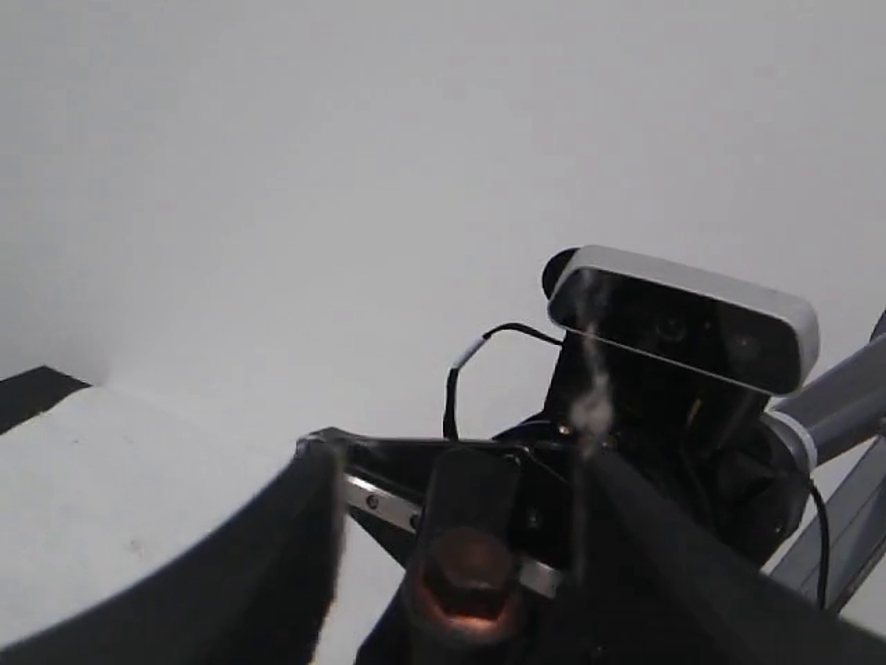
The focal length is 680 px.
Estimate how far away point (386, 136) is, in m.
0.620
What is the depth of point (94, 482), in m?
0.638
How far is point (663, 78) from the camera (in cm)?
55.2
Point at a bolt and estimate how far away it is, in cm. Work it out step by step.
Pixel: (468, 578)
Opposite edges: (423, 568), (514, 577)
Apparent size = √((514 − 423)² + (577 − 568)²) = 91 px
Physical size ≈ 1.8 cm
Depth = focal length × physical size / apparent size = 680 × 1.8 / 91 = 13.5 cm
